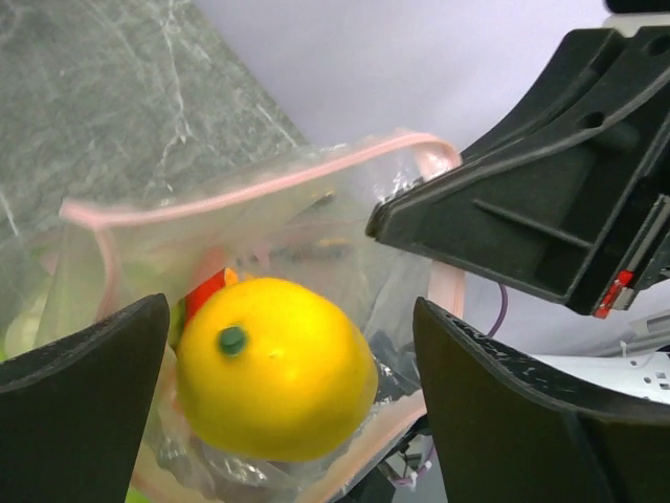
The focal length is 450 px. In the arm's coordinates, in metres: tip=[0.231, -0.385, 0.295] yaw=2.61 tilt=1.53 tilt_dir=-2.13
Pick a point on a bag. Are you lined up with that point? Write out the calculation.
Bag: pixel (324, 196)
Where the gripper would land if it went straight down: (61, 453)
Offset right in the picture ~ -0.002 m
Offset up in the picture ~ 0.035 m
Picture right, in the arm's axes = (cos(yaw), sin(yaw)) = (cos(2.61), sin(2.61)) = (-0.862, 0.507)
Picture up, in the arm's axes = (-sin(yaw), cos(yaw)) = (-0.507, -0.862)
Move = offset right * picture right + offset up * picture up = -0.002 * (-0.862, 0.507) + 0.035 * (-0.507, -0.862) = (-0.016, -0.031) m
Target = tip + move = (0.231, -0.385) + (-0.016, -0.031) = (0.215, -0.416) m
Distance to move = sqrt((-0.016)**2 + (-0.031)**2) = 0.035 m
Lined up (within 0.02 m)? 0.035 >= 0.02, so no
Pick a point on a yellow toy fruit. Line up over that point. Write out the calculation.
Yellow toy fruit: pixel (271, 388)
Where the gripper would land if it went straight down: (61, 453)
Offset right in the picture ~ -0.001 m
Offset up in the picture ~ -0.025 m, after correcting for the viewing angle (in raw pixels, the point is above the landing spot)
Picture right, in the arm's axes = (cos(yaw), sin(yaw)) = (cos(2.61), sin(2.61)) = (-0.862, 0.507)
Picture up, in the arm's axes = (-sin(yaw), cos(yaw)) = (-0.507, -0.862)
Move = offset right * picture right + offset up * picture up = -0.001 * (-0.862, 0.507) + (-0.025) * (-0.507, -0.862) = (0.014, 0.021) m
Target = tip + move = (0.231, -0.385) + (0.014, 0.021) = (0.245, -0.364) m
Distance to move = sqrt(0.014**2 + 0.021**2) = 0.025 m
Lined up to begin with (within 0.02 m)? 0.025 >= 0.02, so no
